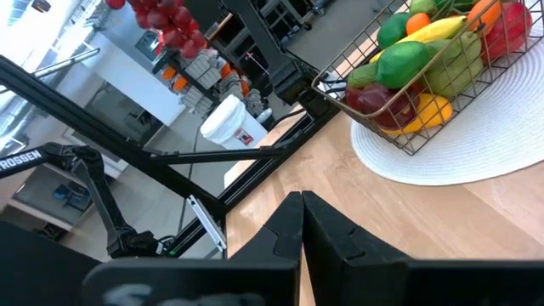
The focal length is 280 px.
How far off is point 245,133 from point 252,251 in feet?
7.707

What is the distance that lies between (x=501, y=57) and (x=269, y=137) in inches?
20.80

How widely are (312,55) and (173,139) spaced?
308.7cm

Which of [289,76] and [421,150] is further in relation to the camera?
[289,76]

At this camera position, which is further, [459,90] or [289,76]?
[289,76]

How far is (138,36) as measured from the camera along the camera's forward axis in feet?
15.924

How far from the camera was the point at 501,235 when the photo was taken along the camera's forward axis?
27.8 centimetres

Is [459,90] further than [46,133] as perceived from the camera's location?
No

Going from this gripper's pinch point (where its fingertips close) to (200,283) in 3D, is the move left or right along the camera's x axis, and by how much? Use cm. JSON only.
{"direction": "left", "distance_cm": 2.0}

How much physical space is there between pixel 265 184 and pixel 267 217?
0.105 metres

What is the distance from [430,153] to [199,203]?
1.628ft

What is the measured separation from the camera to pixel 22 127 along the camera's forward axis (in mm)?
4740

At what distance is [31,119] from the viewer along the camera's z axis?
4753 millimetres

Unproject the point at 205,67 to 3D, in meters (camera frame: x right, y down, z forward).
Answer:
(-0.605, -0.776, 2.449)

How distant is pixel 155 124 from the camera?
5509 mm

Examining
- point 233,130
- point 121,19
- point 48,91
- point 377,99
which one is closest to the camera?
point 377,99

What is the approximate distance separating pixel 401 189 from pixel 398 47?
192 millimetres

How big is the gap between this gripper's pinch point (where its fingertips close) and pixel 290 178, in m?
0.498

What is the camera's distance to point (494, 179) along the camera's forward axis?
0.314 m

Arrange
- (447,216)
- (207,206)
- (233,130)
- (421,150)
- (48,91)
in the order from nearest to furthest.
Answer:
1. (447,216)
2. (421,150)
3. (48,91)
4. (207,206)
5. (233,130)

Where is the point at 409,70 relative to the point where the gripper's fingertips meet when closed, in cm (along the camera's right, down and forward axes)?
(14.8, -11.6, 21.0)

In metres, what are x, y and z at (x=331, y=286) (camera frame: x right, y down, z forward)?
(0.014, 0.033, 0.068)

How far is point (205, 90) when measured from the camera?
98.55 inches

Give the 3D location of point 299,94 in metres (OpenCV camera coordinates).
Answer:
(0.057, -0.129, 0.593)

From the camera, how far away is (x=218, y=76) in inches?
100.53

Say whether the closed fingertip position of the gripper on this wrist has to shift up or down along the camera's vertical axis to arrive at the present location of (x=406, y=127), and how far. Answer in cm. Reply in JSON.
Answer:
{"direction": "up", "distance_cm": 5.6}

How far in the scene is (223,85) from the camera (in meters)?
2.730
